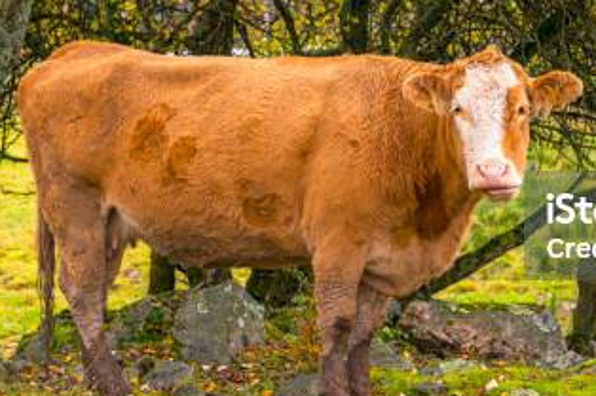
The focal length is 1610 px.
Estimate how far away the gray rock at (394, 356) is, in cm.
1352.3
